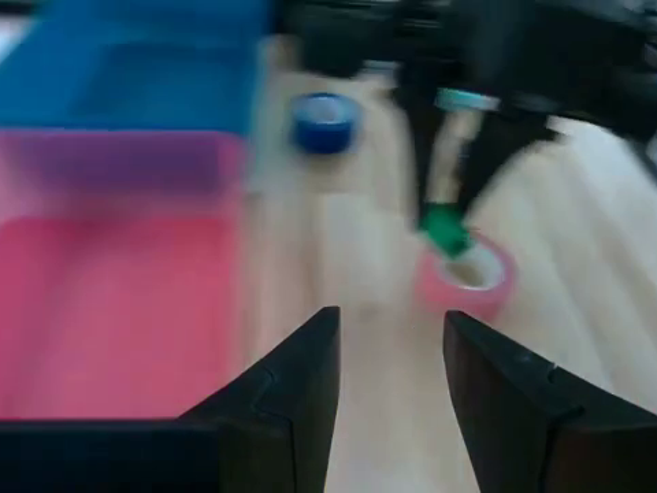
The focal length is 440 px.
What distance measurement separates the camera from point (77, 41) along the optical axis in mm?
434

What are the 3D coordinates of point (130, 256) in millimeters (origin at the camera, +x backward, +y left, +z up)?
(-307, 133, -7)

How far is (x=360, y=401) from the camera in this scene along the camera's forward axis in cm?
25.0

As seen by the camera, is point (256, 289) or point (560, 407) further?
point (256, 289)

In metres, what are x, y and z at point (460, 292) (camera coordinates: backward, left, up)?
(-0.275, -0.083, -0.029)

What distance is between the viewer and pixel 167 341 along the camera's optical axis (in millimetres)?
268

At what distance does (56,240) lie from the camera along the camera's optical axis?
0.312 meters

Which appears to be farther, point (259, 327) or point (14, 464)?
point (259, 327)

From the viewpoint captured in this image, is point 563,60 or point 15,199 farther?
point 15,199

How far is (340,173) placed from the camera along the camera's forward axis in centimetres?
37.5

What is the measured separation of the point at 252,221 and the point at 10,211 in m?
0.170

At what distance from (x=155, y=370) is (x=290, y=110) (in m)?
0.274

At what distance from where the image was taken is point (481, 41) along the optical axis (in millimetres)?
179

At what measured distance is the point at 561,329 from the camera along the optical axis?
0.287 metres

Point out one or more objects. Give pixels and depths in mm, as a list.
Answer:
- blue roll (320, 122): 377 mm
- teal bin (117, 82): 438 mm

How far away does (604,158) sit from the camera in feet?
1.355

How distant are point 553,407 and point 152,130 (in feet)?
0.962

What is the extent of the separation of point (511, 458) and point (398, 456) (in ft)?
0.590
